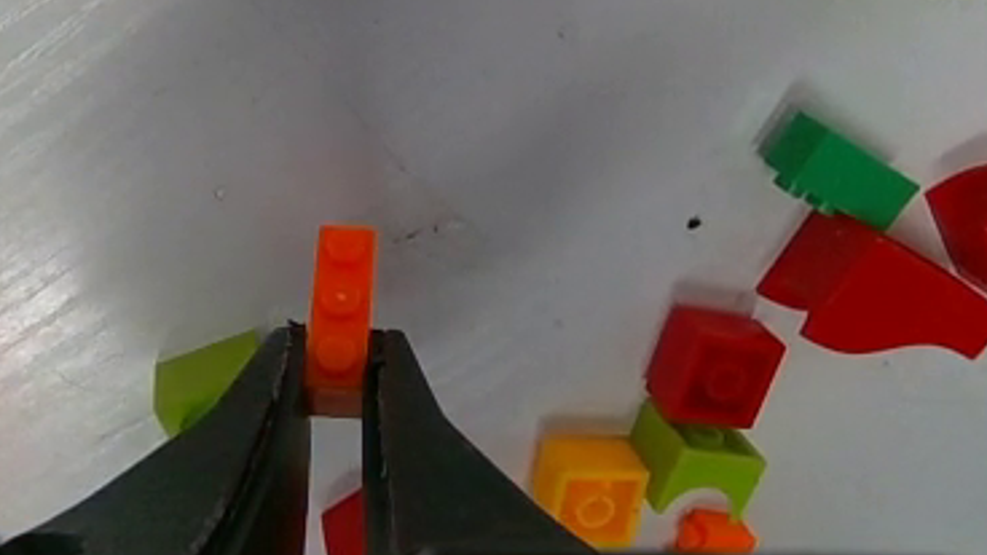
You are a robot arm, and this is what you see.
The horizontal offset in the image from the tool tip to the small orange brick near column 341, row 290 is 0.1 cm right.
